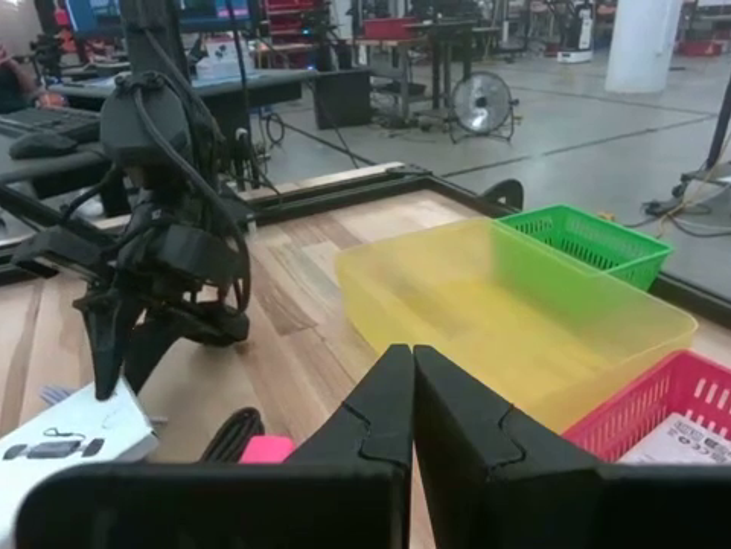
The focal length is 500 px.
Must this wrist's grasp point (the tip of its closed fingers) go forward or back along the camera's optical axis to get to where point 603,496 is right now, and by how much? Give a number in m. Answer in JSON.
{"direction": "back", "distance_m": 0.073}

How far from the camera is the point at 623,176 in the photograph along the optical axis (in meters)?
3.226

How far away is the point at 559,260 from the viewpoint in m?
0.457

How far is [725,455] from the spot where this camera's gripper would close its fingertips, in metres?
0.305

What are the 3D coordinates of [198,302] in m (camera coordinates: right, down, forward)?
(-0.147, 0.025, 0.433)

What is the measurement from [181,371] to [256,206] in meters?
0.378

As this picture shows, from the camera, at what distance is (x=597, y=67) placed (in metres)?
4.633

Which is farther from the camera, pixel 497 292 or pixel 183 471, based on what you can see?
pixel 497 292

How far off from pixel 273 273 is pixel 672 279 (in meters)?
0.436

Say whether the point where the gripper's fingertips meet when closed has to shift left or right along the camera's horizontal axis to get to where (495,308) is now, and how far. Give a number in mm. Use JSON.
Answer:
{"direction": "right", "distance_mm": 122}

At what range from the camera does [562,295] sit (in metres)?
0.462

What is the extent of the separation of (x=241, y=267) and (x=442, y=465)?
1.103 feet

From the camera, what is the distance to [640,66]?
3.978 meters

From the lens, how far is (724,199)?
290.7 cm

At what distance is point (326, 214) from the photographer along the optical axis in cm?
76.6

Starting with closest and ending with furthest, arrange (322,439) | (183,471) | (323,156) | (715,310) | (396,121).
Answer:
(183,471)
(322,439)
(715,310)
(323,156)
(396,121)

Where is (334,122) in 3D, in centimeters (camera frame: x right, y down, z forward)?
(-28.0, -134.7, 440.9)

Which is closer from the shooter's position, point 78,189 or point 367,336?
point 367,336

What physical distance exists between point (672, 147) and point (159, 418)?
4.158 m

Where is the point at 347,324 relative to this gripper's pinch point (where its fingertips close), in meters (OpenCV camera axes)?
(-0.028, 0.030, 0.384)

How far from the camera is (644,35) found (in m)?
3.882

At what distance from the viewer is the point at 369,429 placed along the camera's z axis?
0.067 m

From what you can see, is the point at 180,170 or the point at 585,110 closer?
the point at 180,170

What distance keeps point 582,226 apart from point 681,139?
153.45 inches

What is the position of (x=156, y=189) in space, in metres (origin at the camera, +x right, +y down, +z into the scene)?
(-0.165, -0.066, 0.387)

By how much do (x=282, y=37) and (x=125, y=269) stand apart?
4.386m

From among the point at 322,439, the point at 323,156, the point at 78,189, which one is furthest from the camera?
the point at 323,156
